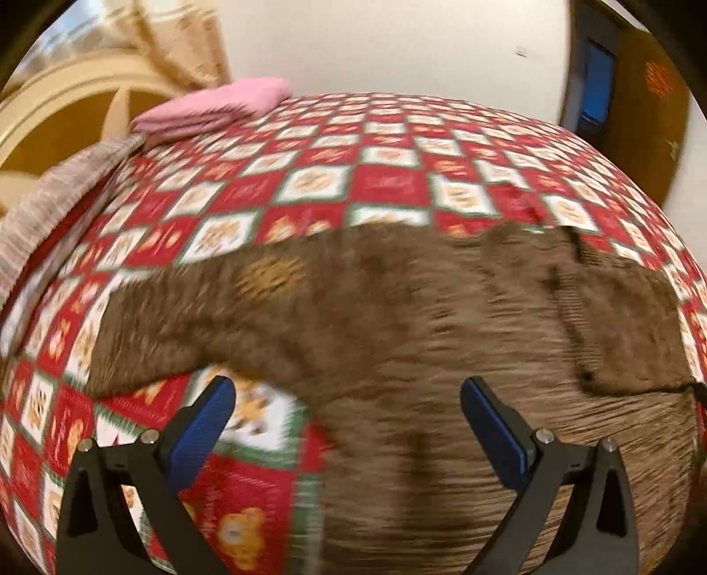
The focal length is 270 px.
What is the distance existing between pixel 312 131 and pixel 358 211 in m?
0.35

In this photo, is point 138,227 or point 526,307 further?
point 138,227

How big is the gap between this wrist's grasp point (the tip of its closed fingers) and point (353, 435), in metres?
0.04

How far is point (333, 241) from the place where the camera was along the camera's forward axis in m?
0.24

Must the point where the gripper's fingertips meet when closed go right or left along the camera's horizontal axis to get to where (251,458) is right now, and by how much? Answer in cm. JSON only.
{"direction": "left", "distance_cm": 5.6}

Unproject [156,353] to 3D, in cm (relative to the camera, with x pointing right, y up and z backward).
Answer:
(-15.3, -4.2, -17.7)

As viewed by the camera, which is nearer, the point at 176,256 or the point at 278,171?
the point at 176,256

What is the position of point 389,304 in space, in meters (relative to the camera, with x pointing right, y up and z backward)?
(0.031, -0.002, -0.189)

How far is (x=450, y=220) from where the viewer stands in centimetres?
27.4

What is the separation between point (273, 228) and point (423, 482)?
26.4 centimetres

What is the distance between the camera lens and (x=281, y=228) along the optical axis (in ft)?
0.90

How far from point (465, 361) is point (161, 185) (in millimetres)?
572

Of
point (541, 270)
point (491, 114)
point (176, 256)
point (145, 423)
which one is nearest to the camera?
point (145, 423)

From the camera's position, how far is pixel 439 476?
121 millimetres

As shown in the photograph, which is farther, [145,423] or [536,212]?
[536,212]

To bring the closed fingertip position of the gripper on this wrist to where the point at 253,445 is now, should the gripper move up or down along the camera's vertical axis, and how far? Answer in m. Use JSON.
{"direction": "down", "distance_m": 0.052}

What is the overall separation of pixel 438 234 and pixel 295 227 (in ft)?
0.48

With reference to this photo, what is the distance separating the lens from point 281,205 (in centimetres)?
29.9

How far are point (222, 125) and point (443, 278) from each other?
0.81 meters

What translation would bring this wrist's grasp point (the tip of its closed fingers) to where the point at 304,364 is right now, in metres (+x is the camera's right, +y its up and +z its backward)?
(-0.026, -0.005, -0.037)

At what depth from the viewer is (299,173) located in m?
0.35

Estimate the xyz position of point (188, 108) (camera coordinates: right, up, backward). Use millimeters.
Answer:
(-516, 635, -604)

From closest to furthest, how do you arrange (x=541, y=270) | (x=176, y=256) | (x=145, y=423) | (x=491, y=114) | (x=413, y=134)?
1. (x=145, y=423)
2. (x=541, y=270)
3. (x=176, y=256)
4. (x=413, y=134)
5. (x=491, y=114)

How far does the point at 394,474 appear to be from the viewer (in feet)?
0.41

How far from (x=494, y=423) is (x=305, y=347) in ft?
0.41

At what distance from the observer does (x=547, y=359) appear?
0.16 metres

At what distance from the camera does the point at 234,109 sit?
24.04 inches
